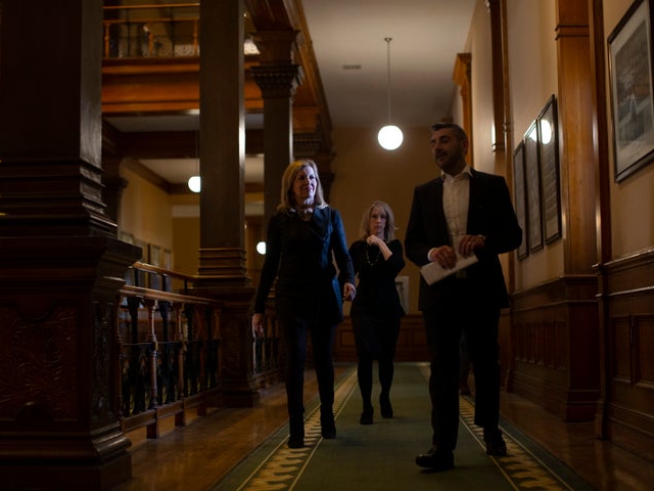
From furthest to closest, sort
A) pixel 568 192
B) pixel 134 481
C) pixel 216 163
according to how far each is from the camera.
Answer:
pixel 216 163
pixel 568 192
pixel 134 481

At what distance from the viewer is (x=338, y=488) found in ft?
11.0

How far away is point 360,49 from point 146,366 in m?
9.49

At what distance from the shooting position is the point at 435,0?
38.1 feet

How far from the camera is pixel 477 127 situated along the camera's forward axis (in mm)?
11993

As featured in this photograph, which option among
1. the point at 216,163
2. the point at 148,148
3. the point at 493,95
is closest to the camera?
the point at 216,163

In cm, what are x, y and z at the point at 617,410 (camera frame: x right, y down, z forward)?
(150, 85, 455)

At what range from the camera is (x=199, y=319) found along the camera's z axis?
6.51 metres

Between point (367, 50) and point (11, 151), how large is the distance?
1067 centimetres

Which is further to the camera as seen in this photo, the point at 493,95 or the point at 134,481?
the point at 493,95

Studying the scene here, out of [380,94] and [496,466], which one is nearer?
[496,466]

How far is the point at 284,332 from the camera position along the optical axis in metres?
4.50

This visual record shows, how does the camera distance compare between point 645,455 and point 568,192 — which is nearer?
point 645,455

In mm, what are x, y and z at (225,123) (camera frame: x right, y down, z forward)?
(-848, -1018, 7370)

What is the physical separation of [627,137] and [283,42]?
7.14 metres

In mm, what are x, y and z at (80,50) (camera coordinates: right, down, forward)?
(-984, -776, 3531)

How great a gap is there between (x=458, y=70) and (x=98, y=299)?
1070 cm

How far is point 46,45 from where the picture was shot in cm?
354

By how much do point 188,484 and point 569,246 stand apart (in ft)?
11.0

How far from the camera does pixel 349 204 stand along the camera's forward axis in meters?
18.3

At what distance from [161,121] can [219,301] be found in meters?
10.4

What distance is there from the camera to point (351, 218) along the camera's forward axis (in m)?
18.2

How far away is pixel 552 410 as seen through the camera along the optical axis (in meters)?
6.25
